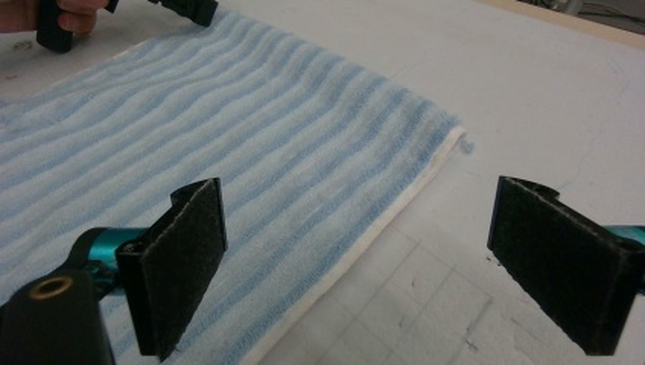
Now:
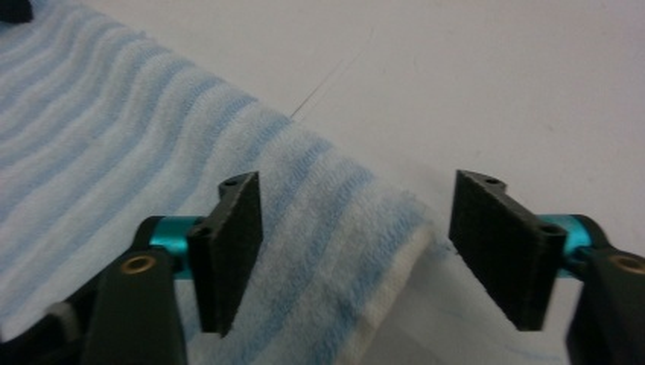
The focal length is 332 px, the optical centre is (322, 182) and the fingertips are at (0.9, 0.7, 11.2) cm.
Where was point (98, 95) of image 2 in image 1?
[265, 61]
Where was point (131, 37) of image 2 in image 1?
[286, 34]
